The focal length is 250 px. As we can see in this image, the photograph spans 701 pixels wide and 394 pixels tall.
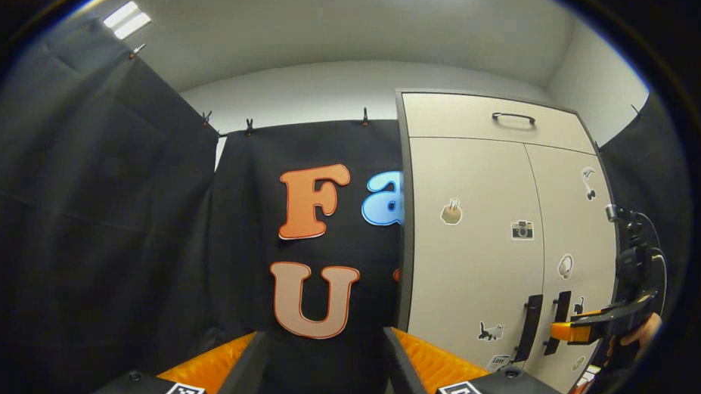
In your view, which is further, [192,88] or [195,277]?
[192,88]

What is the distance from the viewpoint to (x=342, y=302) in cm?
75.1

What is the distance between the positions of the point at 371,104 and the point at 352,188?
3.603ft

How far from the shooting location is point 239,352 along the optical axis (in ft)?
0.325

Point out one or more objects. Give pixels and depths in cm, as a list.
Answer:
- black handle [514,118]: 43.6 cm
- cabinet [474,265]: 34.2 cm

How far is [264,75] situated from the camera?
1.865 m

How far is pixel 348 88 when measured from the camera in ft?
5.728

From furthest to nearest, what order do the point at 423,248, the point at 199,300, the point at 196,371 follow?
the point at 199,300 > the point at 423,248 > the point at 196,371

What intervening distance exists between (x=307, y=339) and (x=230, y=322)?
0.301m

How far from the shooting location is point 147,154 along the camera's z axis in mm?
541

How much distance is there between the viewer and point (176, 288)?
22.41 inches

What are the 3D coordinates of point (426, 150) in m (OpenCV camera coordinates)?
(0.146, -0.102, 0.443)

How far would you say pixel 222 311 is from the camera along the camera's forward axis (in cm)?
69.9

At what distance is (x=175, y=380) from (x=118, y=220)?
629 mm

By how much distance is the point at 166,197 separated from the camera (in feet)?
2.025

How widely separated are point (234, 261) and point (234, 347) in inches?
31.39

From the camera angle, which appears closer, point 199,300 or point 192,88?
point 199,300

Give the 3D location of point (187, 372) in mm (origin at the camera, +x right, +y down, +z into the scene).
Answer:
(-73, 91, 63)
